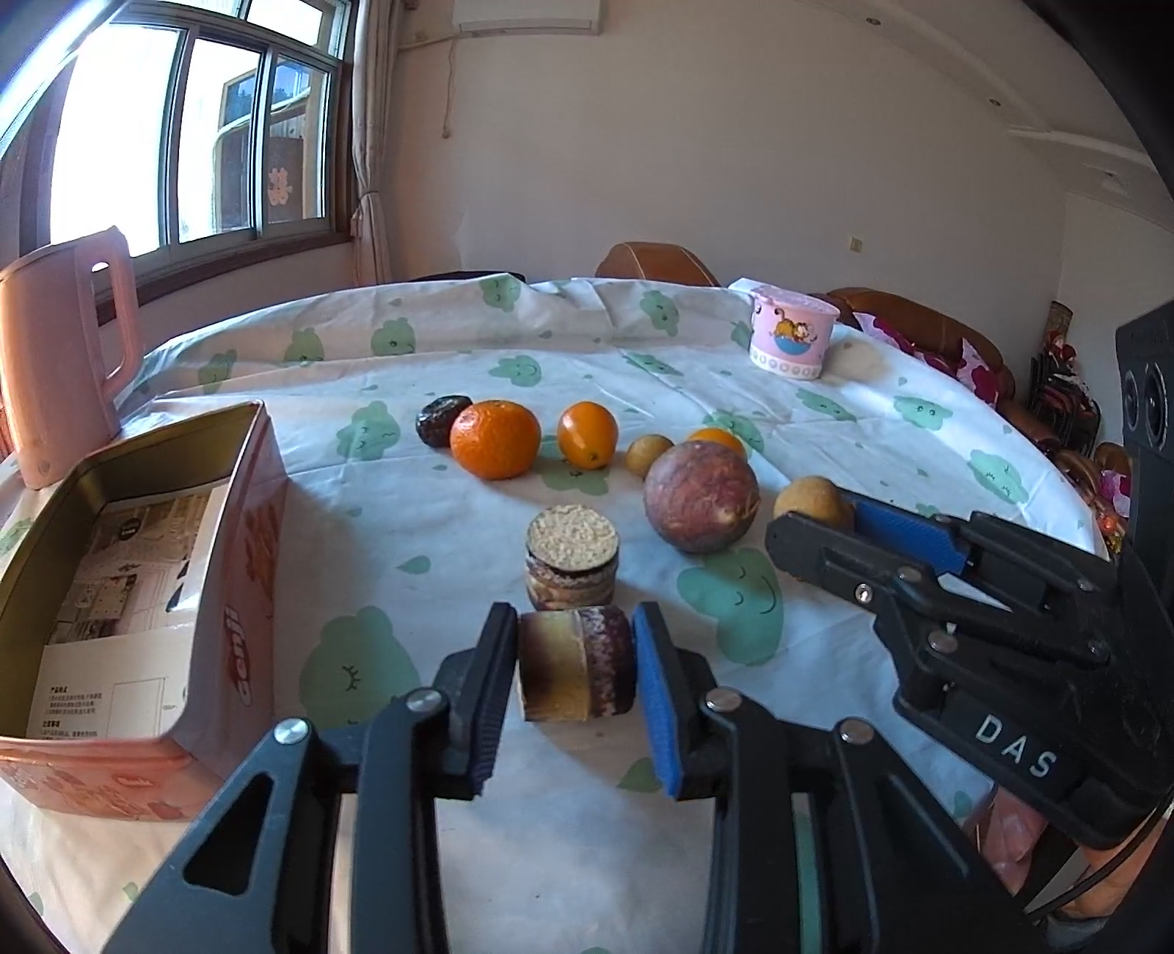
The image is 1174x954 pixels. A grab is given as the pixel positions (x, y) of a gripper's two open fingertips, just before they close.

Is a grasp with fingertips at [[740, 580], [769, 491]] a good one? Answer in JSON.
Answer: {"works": false, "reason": "slips"}

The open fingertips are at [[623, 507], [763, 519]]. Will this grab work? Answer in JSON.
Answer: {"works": true}

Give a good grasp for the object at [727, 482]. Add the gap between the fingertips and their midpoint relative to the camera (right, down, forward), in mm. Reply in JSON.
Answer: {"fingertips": [[609, 515], [771, 512]], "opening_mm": 77, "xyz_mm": [53, 5, 189]}

